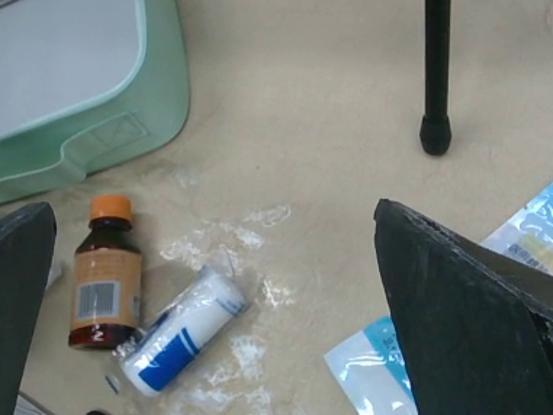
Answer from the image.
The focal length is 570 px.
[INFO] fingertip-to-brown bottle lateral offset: left by 6.7 cm
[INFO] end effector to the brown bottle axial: 7.6 cm
